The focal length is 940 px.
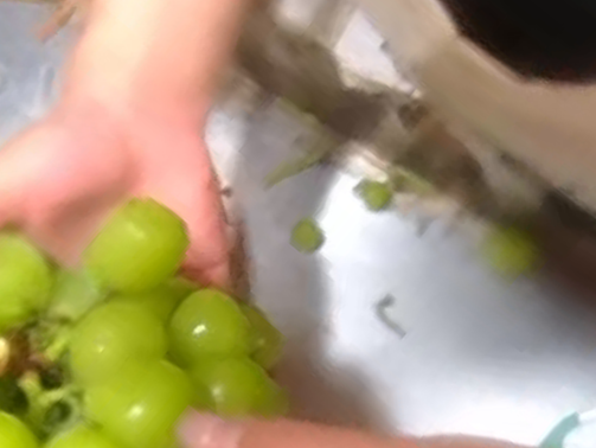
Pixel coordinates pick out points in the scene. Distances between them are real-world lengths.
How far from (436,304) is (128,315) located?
229 millimetres

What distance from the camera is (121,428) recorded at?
0.799 ft

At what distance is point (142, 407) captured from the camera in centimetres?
24.8

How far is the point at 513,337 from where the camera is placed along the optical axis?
0.463 metres

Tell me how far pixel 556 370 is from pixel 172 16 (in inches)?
9.81

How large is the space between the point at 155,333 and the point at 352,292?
210 mm

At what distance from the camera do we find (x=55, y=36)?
0.531 metres

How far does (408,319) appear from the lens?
0.466 meters

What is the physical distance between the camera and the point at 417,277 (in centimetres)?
47.0

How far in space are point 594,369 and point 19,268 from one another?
0.283 meters

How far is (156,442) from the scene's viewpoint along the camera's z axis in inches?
9.57

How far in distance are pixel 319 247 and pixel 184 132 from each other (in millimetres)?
137

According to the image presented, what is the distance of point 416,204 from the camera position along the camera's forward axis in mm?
474

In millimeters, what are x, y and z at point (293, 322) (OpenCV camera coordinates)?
(-2, 49, 468)

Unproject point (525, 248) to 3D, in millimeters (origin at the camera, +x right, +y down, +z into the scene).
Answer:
(116, 12, 474)

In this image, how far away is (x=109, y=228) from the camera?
0.929 feet

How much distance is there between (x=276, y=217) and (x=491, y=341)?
0.126 meters

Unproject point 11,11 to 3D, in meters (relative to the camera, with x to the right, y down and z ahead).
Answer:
(-0.163, -0.121, 0.538)
